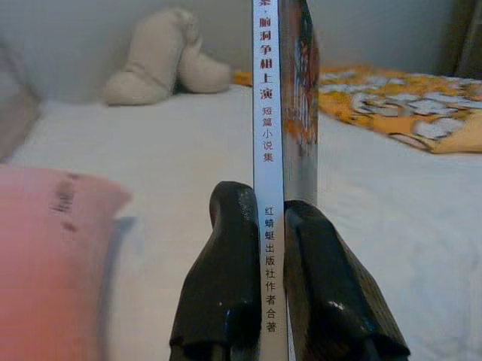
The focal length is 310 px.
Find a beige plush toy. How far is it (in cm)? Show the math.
Position in the image: (166, 56)
Edges: (154, 14), (169, 95)
Span in pixels = √((169 − 154)² + (95 − 14)²) = 82 px
Physical span ≈ 26.9 cm
Distance from the camera = focal length × physical span / span in pixels = 310 × 26.9 / 82 = 101.7 cm
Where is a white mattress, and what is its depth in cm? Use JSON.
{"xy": [404, 206], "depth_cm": 46.4}
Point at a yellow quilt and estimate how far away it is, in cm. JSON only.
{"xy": [431, 113], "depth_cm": 78.1}
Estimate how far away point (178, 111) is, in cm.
92.5
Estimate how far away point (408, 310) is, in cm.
31.1
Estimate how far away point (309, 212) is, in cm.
8.6
